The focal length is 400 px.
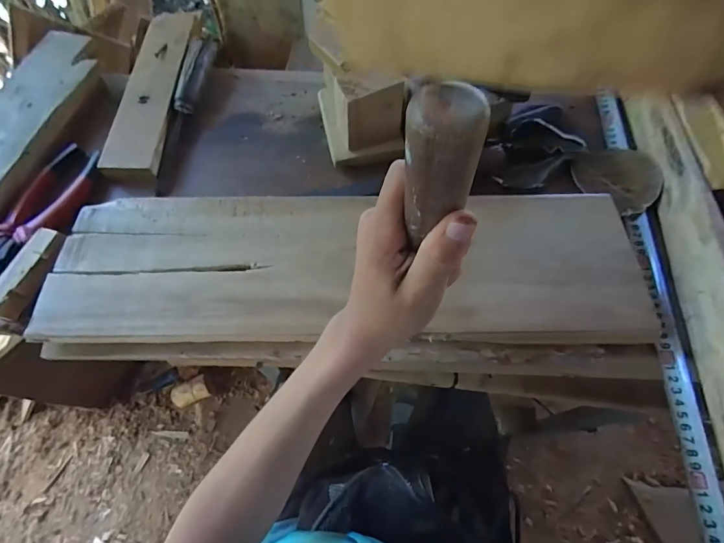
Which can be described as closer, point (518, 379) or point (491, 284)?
point (491, 284)

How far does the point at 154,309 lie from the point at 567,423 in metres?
0.689

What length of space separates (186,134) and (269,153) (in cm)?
9.9

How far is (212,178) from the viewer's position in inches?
18.18

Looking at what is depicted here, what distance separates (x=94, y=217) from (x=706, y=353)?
1.913 feet

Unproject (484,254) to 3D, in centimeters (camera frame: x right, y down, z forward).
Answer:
(11.5, -1.6, 37.9)

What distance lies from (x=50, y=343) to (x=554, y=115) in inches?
22.40

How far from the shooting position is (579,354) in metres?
0.356

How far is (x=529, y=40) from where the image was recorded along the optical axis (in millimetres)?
109

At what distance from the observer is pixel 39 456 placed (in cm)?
111.5

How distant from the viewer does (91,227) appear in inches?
15.47

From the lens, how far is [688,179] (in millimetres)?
408

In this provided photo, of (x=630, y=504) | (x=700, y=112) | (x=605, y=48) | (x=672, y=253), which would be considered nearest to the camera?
(x=605, y=48)

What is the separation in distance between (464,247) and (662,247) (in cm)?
34.4

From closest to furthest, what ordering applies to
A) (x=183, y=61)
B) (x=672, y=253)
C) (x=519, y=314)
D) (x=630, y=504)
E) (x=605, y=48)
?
(x=605, y=48), (x=519, y=314), (x=672, y=253), (x=183, y=61), (x=630, y=504)

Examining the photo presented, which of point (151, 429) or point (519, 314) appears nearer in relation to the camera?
point (519, 314)

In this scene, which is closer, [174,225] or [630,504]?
[174,225]

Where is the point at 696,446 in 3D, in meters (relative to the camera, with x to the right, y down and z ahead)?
(0.274, 0.143, 0.331)

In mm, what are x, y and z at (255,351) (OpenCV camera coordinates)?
(-94, 70, 354)

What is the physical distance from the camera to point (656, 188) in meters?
0.433

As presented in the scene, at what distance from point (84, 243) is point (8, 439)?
1.215m

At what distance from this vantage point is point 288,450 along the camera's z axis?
253 millimetres

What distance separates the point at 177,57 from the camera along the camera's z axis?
52.0 centimetres
